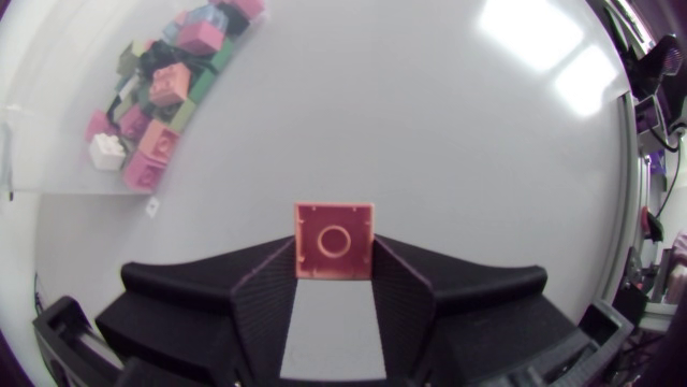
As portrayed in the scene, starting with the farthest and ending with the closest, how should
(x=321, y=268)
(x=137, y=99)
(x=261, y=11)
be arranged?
1. (x=261, y=11)
2. (x=137, y=99)
3. (x=321, y=268)

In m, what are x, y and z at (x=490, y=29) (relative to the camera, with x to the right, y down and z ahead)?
(0.185, -0.172, 0.205)

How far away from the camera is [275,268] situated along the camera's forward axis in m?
0.069

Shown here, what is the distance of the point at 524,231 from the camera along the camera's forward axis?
6.46 inches

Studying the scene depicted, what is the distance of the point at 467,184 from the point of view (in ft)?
0.578

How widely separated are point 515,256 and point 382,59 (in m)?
0.215

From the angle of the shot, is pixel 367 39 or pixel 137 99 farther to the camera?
pixel 367 39

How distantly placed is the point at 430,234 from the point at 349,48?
0.581 feet

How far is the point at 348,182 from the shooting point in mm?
183

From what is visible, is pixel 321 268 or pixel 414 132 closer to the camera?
pixel 321 268

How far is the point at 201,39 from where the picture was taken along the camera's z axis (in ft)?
0.520

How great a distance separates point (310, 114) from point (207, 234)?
134 millimetres

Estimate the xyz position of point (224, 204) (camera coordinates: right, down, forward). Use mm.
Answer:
(-90, 24, 186)

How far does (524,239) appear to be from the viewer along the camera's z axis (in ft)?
0.534

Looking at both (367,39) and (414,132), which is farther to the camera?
(367,39)

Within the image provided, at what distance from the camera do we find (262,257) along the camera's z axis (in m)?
0.066

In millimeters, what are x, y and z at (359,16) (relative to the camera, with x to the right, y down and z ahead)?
(27, -165, 214)

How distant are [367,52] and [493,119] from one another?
13.2 centimetres

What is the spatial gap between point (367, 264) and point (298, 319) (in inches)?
4.40

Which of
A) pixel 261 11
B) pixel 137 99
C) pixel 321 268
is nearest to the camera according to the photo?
pixel 321 268

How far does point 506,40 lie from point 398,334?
31.2 centimetres

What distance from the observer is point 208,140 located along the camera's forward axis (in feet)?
0.649

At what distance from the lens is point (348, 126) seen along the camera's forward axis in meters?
0.191
